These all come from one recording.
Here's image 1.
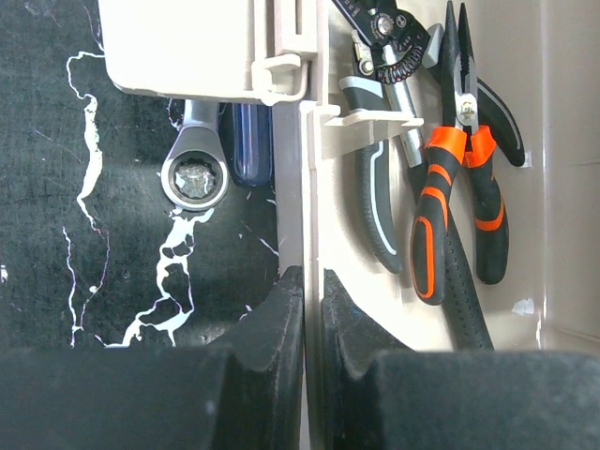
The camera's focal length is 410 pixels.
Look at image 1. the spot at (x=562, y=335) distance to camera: 23 cm.
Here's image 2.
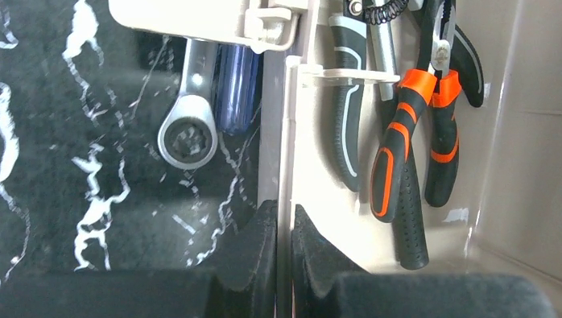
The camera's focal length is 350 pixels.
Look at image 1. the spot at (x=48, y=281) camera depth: 19 cm.
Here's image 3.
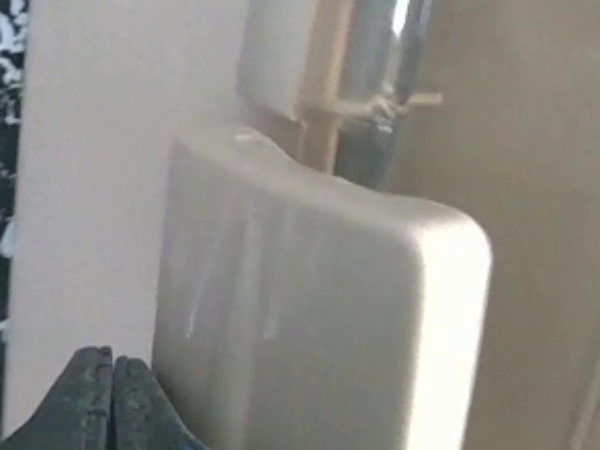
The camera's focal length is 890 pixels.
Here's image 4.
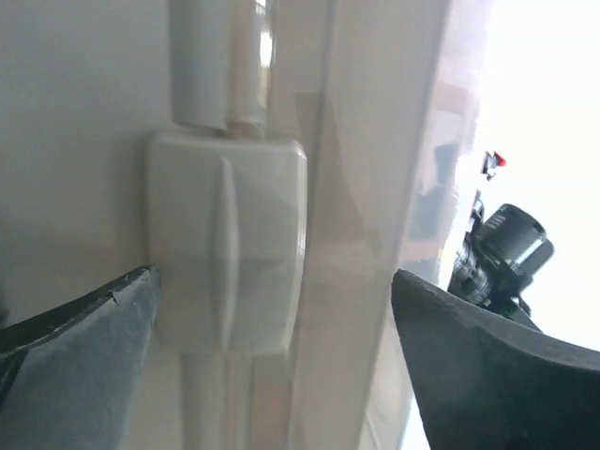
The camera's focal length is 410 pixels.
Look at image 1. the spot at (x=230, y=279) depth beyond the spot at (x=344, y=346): 14 cm.
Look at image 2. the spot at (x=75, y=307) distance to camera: 3 cm.
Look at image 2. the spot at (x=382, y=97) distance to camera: 22 cm.
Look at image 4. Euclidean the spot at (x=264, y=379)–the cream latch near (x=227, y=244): 10 cm.
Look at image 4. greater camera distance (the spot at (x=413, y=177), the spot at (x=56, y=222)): The spot at (x=413, y=177).
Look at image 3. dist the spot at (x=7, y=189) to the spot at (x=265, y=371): 13 cm.
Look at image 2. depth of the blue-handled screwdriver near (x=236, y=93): 19 cm.
